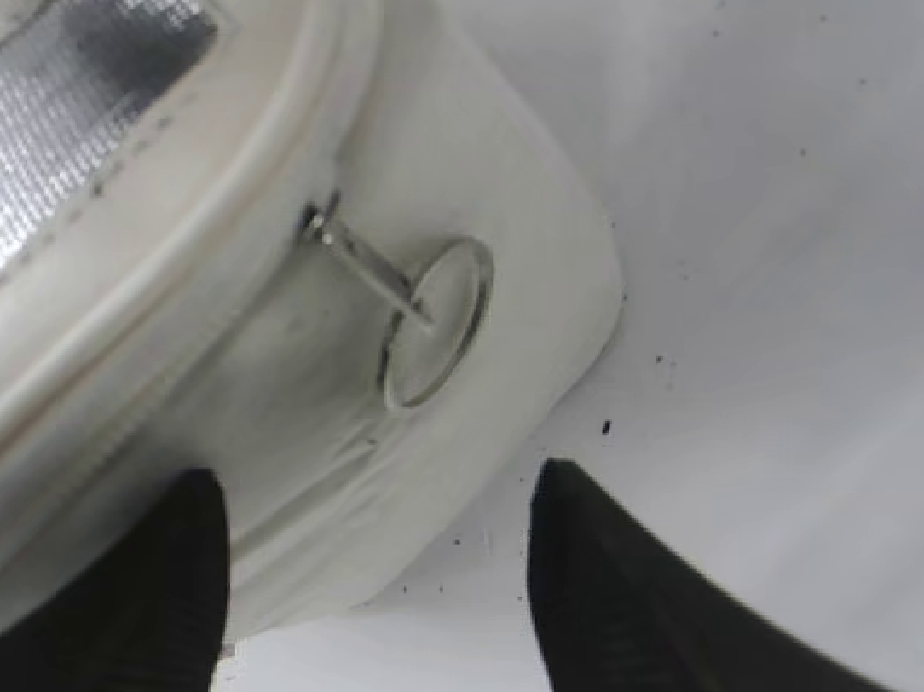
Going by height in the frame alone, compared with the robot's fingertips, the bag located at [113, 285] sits higher.
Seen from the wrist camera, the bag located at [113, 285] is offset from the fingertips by 27 mm to the left.
